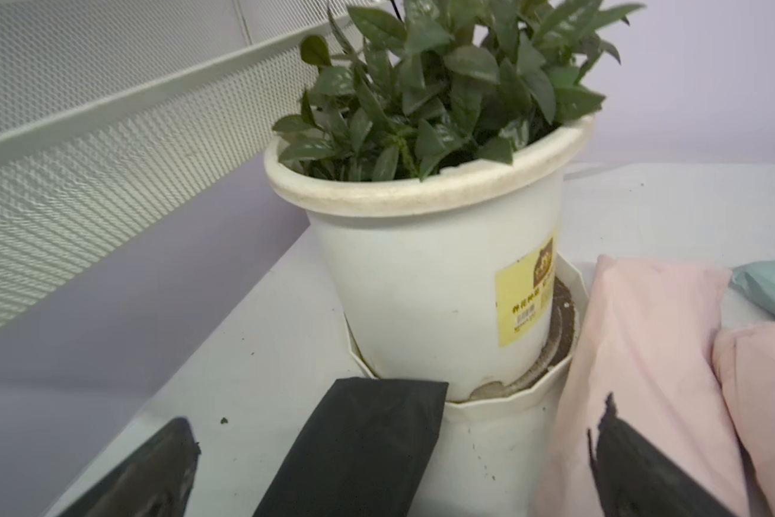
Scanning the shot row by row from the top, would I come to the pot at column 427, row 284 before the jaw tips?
yes
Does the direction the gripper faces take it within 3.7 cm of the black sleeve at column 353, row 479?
no
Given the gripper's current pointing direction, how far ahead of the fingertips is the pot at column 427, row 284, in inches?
about 3.2 in
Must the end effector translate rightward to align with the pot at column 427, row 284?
yes
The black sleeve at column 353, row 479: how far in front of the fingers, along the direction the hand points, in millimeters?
about 43 mm
